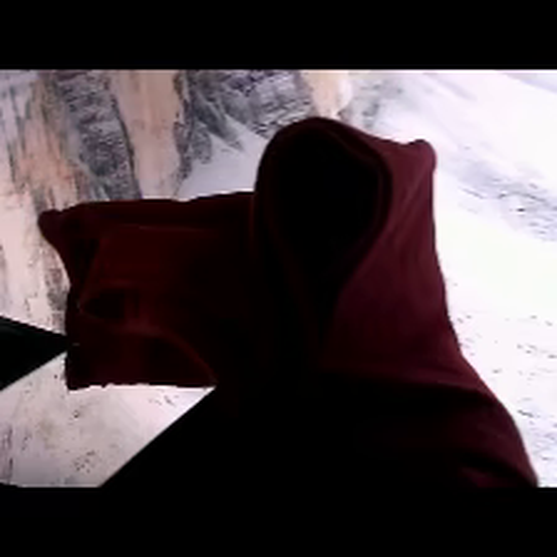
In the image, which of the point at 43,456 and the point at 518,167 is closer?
the point at 518,167

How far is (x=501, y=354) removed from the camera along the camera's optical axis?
401 mm

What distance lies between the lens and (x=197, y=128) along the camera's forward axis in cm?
47.3

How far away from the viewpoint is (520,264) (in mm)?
388

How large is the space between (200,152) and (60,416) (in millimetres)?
332

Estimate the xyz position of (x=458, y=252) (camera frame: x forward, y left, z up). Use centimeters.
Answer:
(40.6, -15.4, 4.1)

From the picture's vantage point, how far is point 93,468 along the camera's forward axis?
61.0 centimetres

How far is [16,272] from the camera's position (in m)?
0.615

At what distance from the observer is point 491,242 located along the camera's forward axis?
1.297 feet

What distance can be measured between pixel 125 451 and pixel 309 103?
37.9 cm

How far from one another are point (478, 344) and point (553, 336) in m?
0.047

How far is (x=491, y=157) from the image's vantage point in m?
0.390

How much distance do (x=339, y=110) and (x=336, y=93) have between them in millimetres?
13

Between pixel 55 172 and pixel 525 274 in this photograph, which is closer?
pixel 525 274

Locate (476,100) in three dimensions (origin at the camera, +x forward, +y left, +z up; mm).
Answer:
(391, -160, 143)

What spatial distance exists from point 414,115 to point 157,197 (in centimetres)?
22.1

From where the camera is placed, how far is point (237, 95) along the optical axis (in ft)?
1.479

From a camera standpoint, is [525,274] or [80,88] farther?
[80,88]

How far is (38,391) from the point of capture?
635 mm

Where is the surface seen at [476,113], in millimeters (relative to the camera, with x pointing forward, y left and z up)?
(392, -161, 135)
